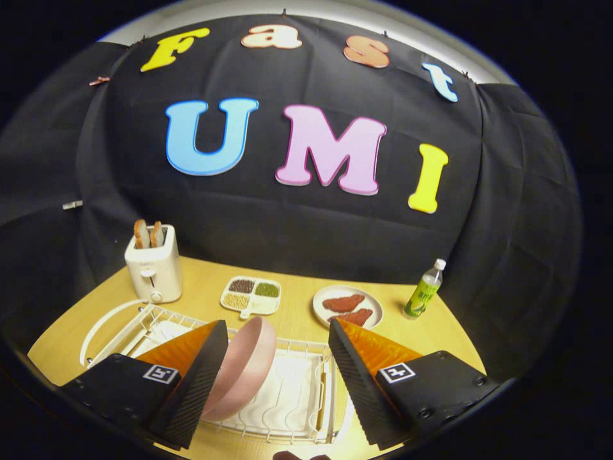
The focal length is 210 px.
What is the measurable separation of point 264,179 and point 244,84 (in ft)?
1.261

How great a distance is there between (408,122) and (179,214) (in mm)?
904

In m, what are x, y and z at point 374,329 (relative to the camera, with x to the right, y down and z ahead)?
(0.188, 0.298, 0.474)

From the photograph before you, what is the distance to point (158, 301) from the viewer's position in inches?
15.45

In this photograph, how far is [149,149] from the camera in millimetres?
512

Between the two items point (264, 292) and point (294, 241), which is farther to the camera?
point (294, 241)

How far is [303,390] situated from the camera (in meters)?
0.266

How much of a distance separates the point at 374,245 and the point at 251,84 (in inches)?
30.35

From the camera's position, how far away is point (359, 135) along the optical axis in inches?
23.54

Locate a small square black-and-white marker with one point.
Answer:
[161, 374]

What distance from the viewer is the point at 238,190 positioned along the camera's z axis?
61.4 cm

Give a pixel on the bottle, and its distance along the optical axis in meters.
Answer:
(424, 291), 0.480 meters

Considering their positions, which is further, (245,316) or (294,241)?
(294,241)

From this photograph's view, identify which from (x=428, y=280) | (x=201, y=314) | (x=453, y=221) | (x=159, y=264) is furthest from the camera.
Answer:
(x=453, y=221)

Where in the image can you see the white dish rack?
(309, 409)

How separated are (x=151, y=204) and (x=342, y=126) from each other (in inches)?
28.18

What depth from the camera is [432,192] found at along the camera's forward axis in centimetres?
71.1

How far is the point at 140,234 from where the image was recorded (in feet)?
1.303

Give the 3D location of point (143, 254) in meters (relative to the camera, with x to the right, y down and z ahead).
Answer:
(-0.363, 0.060, 0.361)

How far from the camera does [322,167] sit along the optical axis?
621 mm

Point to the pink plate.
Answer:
(245, 367)
